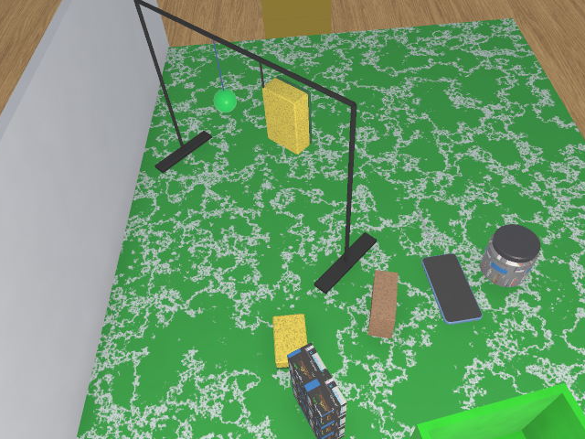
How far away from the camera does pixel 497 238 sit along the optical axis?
870 mm

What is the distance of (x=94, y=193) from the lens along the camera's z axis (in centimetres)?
90.7

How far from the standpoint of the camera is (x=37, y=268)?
2.289ft

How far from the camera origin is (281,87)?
778 millimetres

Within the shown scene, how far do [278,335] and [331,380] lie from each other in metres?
0.208

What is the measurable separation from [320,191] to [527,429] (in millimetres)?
589

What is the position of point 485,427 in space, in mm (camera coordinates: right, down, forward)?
(265, 286, 678)

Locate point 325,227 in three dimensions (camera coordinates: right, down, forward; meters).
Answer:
(0.070, 0.016, 1.026)

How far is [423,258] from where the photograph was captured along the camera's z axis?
95.5cm

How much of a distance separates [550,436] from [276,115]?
617mm

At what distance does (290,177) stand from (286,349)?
1.417 feet

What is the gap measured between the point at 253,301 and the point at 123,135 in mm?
484

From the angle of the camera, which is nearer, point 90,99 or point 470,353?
point 470,353

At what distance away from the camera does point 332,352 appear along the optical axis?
0.854 m

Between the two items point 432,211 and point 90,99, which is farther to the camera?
point 432,211

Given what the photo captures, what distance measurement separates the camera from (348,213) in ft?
2.747

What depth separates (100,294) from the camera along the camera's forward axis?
35.68 inches

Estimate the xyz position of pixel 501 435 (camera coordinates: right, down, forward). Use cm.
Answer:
(31.8, 33.0, 75.3)

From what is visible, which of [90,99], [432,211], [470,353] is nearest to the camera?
[470,353]

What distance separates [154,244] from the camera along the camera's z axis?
1024 mm

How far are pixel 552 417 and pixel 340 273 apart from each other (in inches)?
16.12

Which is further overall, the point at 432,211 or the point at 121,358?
the point at 432,211

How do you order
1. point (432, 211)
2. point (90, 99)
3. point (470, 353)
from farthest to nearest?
1. point (432, 211)
2. point (90, 99)
3. point (470, 353)
